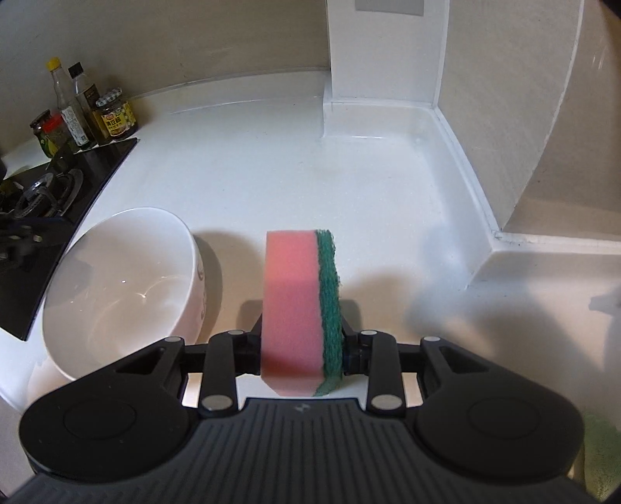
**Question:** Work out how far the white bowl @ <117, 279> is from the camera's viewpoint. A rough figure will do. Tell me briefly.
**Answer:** Its depth is about 23 cm.

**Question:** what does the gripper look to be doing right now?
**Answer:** gripping or moving a sponge

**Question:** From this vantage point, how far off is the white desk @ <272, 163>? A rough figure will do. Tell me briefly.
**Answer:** It's roughly 36 cm from the lens.

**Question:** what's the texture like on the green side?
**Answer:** rough and fibrous

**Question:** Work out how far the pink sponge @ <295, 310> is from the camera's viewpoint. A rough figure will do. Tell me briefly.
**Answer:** That's 11 cm.

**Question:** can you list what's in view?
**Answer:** A pink and green sponge in a black gripper, a white bowl, a black hob, and some bottles and jars on a white counter.

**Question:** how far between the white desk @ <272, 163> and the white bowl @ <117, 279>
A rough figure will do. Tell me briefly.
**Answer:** Looks like 24 cm.

